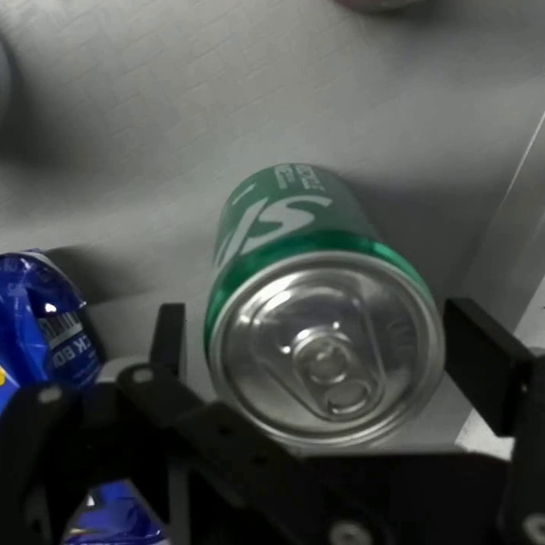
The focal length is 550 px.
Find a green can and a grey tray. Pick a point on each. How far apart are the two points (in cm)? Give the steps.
Green can: at (323, 326), depth: about 12.8 cm
Grey tray: at (461, 101), depth: about 20.4 cm
Difference in the image plane: about 10.0 cm
Depth difference = 20.4 - 12.8 = 7.6 cm
Distance = sqrt(difference in the image plane^2 + depth difference^2) = sqrt(10.0^2 + 7.6^2) = 12.6 cm
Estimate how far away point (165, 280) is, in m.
0.235
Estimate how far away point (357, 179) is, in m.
0.216
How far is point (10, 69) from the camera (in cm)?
20.7
